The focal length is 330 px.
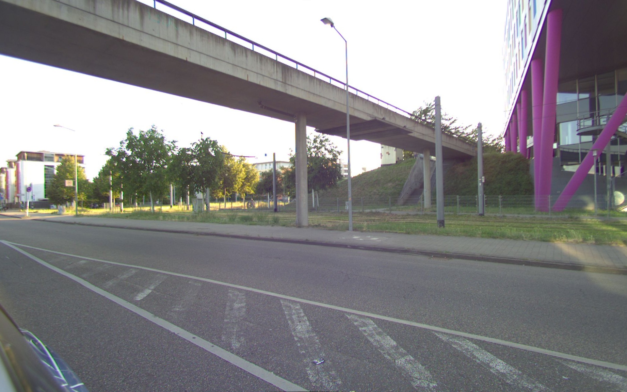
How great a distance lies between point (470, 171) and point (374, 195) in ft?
35.8

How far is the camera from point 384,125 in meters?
20.6

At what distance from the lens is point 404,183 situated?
1593 inches

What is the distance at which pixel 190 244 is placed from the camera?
1179 cm

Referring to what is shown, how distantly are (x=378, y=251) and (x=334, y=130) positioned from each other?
12900 mm

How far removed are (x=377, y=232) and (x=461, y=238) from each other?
134 inches

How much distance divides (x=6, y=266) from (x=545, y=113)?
2732 cm

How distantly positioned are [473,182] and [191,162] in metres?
27.8

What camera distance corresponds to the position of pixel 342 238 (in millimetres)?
12004

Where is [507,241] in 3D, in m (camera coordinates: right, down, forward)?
(6.30, 1.43, 10.30)

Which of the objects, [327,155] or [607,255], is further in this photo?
[327,155]

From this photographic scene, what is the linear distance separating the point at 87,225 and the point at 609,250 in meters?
26.1

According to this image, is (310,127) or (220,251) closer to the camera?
(220,251)

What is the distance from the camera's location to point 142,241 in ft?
41.2

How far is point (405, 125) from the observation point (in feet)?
78.0

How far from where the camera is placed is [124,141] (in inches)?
1075

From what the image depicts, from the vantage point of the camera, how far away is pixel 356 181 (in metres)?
45.7

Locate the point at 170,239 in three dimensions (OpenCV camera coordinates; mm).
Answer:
(-5689, 1770, 13418)

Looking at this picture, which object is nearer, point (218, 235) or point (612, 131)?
point (218, 235)

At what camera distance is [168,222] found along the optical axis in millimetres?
21411

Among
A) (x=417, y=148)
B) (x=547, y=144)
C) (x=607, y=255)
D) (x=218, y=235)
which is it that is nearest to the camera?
(x=607, y=255)

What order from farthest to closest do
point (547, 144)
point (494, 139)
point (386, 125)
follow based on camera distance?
point (494, 139) → point (547, 144) → point (386, 125)

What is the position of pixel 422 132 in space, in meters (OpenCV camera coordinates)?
(9.12, -4.88, 26.19)
